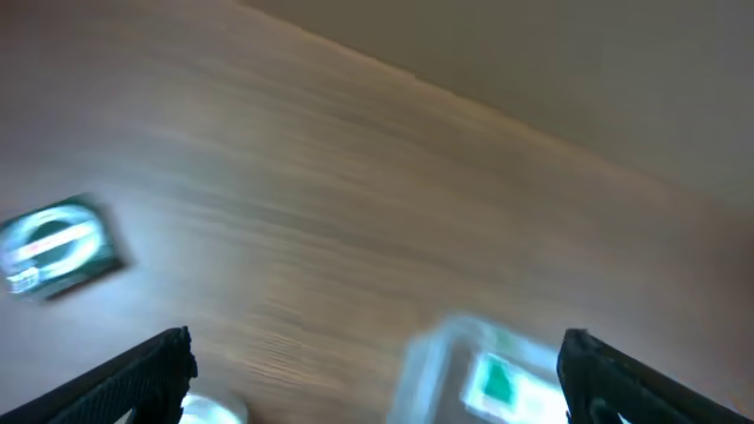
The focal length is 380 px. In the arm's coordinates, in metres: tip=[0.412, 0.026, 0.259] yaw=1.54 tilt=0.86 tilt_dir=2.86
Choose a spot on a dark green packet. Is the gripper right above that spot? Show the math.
Dark green packet: at (55, 239)
Where the gripper would land: (292, 357)
Error right in the image ≈ -0.191 m
Error up in the image ≈ 0.083 m
Image right, in the arm's axes = (cos(yaw), sin(yaw)) = (cos(1.54), sin(1.54)) = (0.031, 1.000)
Image up, in the arm's axes = (-sin(yaw), cos(yaw)) = (-1.000, 0.031)
Move = error right × image right + error up × image up = -0.191 × (0.031, 1.000) + 0.083 × (-1.000, 0.031) = (-0.089, -0.188) m
New position = tip + move = (0.412, 0.026) + (-0.089, -0.188) = (0.323, -0.162) m
Distance to move = √((-0.089)² + (-0.188)²) = 0.208 m
Lined up (within 0.02 m)? 0.208 ≥ 0.02, so no
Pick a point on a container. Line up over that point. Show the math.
Container: at (480, 377)
Where the gripper would land: (292, 357)
Error right in the image ≈ 0.169 m
Error up in the image ≈ -0.016 m
Image right, in the arm's axes = (cos(yaw), sin(yaw)) = (cos(1.54), sin(1.54)) = (0.031, 1.000)
Image up, in the arm's axes = (-sin(yaw), cos(yaw)) = (-1.000, 0.031)
Move = error right × image right + error up × image up = 0.169 × (0.031, 1.000) + (-0.016) × (-1.000, 0.031) = (0.021, 0.169) m
New position = tip + move = (0.412, 0.026) + (0.021, 0.169) = (0.433, 0.195) m
Distance to move = √(0.021² + 0.169²) = 0.170 m
Lined up to begin with (within 0.02 m)? 0.170 ≥ 0.02, so no
